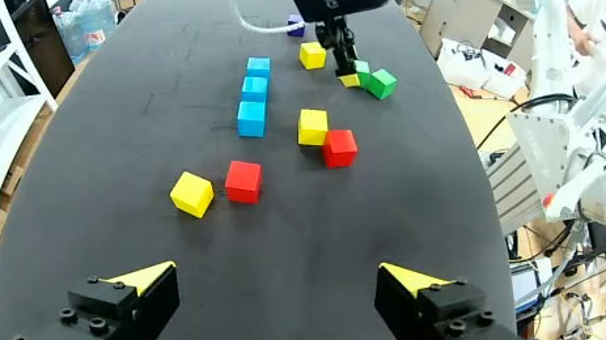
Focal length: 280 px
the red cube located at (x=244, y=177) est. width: 3.2 cm.
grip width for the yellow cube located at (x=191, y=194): 3.8 cm.
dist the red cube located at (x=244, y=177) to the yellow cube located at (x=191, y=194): 5.4 cm.
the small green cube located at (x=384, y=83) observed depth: 36.0 cm.
